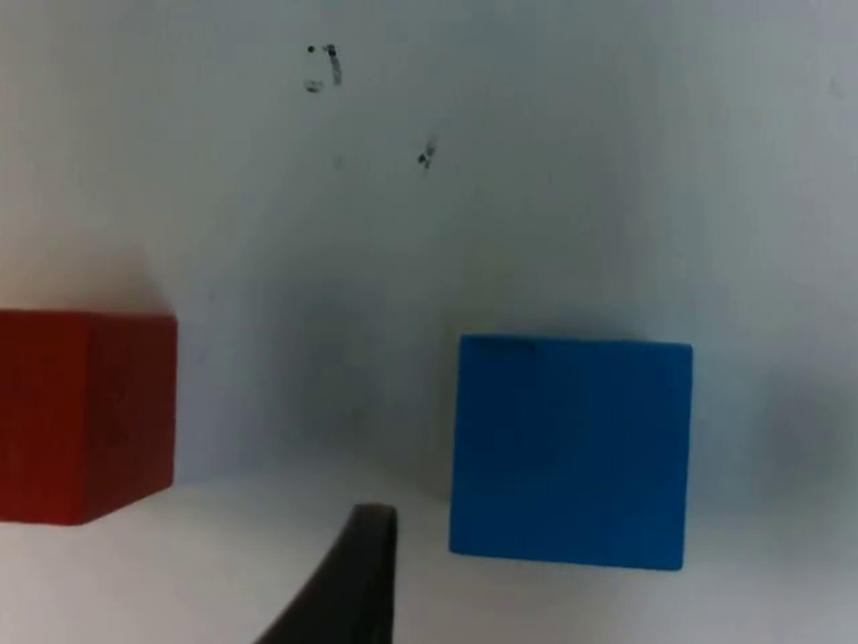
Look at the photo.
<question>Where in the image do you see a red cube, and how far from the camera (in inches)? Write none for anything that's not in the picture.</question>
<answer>(x=85, y=415), 7.4 in</answer>
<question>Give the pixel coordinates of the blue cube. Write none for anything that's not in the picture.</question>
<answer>(x=570, y=451)</answer>
